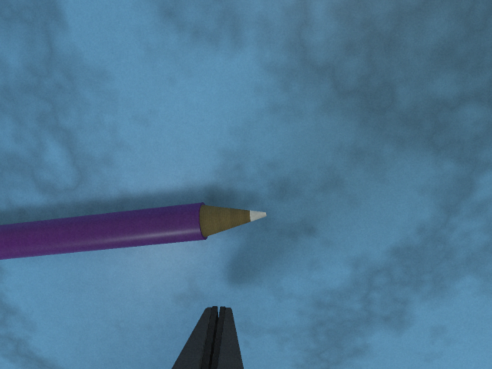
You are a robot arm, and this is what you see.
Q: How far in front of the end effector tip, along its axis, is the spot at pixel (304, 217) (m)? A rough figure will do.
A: 0.01
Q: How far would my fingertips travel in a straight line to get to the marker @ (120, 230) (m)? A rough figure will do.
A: 0.05
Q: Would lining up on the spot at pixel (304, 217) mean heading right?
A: yes
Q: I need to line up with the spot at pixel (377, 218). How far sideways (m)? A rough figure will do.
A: right 0.06
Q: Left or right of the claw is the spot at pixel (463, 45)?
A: right
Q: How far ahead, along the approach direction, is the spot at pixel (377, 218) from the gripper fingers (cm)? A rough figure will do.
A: 1
